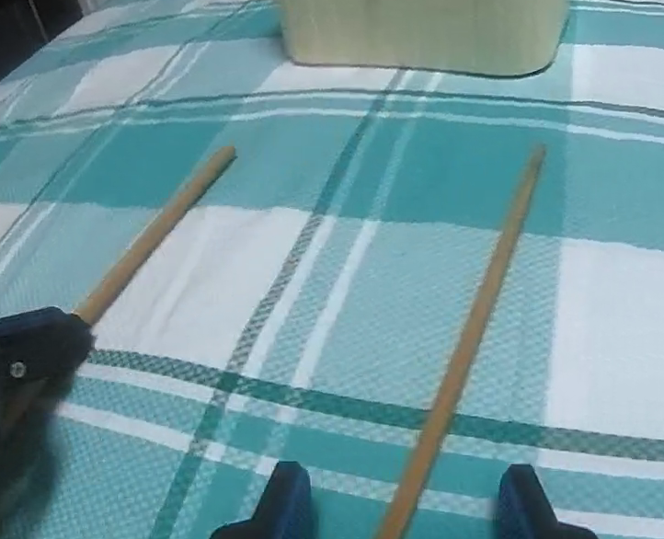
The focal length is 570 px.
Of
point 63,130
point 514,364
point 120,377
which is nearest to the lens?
point 514,364

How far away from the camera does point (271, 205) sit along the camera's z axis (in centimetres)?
22.3

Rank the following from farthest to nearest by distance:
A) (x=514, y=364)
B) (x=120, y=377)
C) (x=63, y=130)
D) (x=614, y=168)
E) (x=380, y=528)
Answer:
(x=63, y=130) > (x=614, y=168) > (x=120, y=377) > (x=514, y=364) > (x=380, y=528)

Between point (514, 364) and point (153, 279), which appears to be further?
point (153, 279)

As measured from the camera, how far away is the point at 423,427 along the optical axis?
0.465 feet

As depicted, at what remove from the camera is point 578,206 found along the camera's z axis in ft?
0.627

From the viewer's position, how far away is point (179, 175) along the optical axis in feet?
0.844

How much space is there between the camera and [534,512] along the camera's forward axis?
0.095 metres

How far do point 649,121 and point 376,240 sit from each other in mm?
142

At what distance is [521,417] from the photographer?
13.9cm

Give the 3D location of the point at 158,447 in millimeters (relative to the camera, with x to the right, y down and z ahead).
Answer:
(-52, 50, 153)

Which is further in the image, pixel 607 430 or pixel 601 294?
pixel 601 294

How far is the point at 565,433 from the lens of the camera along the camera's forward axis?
13.2 centimetres

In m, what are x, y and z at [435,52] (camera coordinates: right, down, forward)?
(0.051, -0.114, 0.276)

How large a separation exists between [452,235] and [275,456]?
9.6 cm

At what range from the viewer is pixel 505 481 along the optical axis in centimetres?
11.3

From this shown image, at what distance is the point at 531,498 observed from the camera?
100 millimetres

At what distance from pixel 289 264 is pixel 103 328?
72 mm

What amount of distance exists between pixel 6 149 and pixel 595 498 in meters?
0.396

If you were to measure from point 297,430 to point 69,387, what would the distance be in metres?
0.087

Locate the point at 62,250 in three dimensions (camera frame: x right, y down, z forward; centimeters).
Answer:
(-12.3, -1.1, 23.6)

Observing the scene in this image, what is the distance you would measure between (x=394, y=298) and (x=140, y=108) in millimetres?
231

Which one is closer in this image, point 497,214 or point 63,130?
point 497,214
